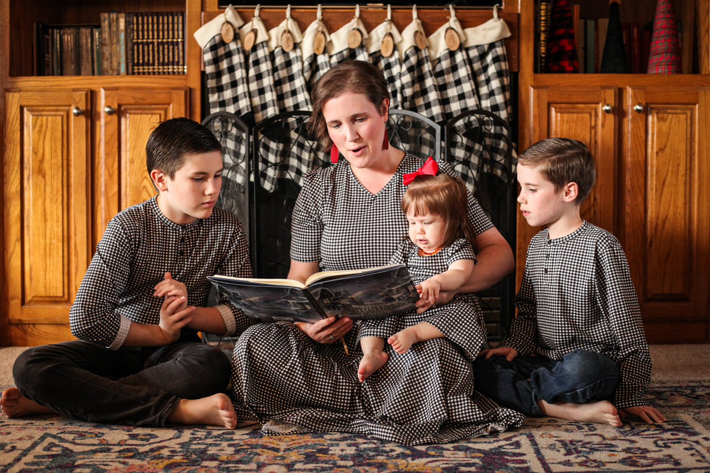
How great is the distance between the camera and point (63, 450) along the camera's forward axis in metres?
1.11

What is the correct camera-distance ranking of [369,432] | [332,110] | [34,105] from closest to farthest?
[369,432] → [332,110] → [34,105]

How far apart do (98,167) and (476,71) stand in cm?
140

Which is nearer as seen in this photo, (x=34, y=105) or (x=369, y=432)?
(x=369, y=432)

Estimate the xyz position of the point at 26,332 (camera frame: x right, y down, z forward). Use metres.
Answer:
(-1.20, 0.35, 2.16)

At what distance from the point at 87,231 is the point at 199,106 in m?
0.60

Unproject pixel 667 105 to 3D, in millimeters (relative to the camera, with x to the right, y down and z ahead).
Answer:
(1137, -475, 2152)

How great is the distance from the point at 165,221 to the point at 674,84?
1.83 m

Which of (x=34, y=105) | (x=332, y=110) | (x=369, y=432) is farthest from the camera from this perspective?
(x=34, y=105)

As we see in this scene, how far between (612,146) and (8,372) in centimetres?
213

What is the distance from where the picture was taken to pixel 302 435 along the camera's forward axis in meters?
1.24

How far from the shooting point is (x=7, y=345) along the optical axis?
7.13 ft

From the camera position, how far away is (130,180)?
2.11m

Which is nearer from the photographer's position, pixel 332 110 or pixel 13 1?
pixel 332 110

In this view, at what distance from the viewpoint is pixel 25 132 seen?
2123 mm

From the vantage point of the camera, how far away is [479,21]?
213 cm

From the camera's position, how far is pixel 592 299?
144 centimetres

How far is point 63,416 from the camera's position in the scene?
52.5 inches

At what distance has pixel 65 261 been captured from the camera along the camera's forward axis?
2129 mm

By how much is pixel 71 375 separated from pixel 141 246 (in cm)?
33

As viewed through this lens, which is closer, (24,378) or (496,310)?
(24,378)

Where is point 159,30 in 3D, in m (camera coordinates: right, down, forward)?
(-0.74, -0.78, 2.25)

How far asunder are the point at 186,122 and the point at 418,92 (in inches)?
36.8
